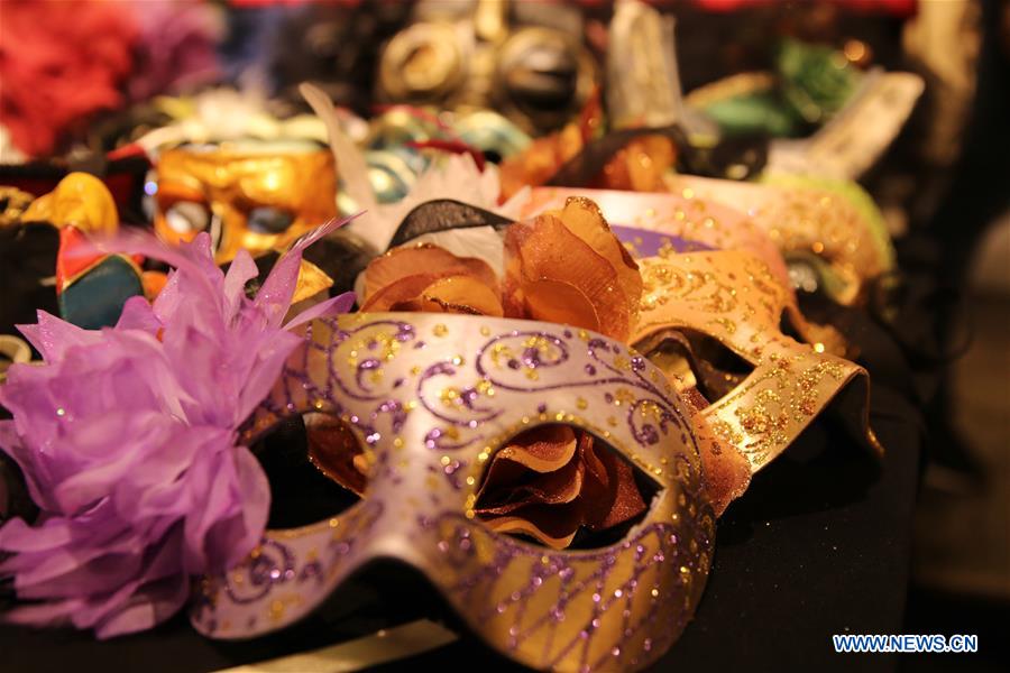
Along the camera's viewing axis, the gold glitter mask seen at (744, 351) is 507mm out.
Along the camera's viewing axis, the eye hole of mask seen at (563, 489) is 468mm out.
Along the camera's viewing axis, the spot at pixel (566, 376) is 436mm out.
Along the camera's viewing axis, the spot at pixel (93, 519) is 431mm out.
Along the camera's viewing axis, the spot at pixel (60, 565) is 425mm out.
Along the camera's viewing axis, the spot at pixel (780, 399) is 489mm out.
